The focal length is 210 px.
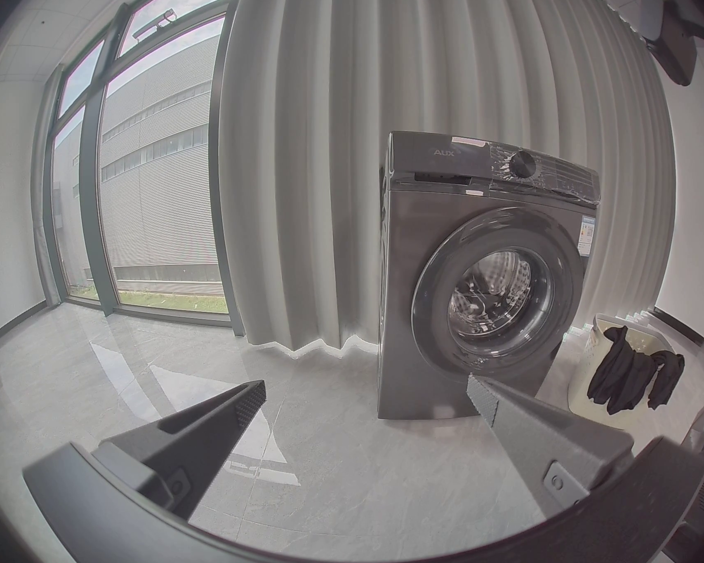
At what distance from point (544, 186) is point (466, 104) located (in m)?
0.611

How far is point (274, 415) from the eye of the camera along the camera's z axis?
0.679 m

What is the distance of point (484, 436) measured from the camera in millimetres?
547

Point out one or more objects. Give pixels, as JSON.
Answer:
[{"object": "floor-to-ceiling window", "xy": [148, 189]}]

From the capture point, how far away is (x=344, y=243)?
0.867m

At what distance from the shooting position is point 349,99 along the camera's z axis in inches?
26.18

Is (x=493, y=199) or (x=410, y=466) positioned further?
(x=410, y=466)

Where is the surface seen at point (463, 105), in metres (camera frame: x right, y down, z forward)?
(0.463, -0.740, 0.667)

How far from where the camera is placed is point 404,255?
0.455 metres

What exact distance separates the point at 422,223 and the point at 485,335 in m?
0.411

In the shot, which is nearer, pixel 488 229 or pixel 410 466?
pixel 488 229

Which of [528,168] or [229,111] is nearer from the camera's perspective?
[528,168]

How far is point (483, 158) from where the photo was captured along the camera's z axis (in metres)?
0.357

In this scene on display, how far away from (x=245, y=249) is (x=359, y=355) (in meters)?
0.715

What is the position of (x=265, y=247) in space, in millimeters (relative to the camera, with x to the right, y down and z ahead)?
(-366, -143, 869)

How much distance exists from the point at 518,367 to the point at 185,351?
1478 mm

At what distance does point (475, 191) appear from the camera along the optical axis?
38.4 centimetres

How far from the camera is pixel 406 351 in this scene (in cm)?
53.8
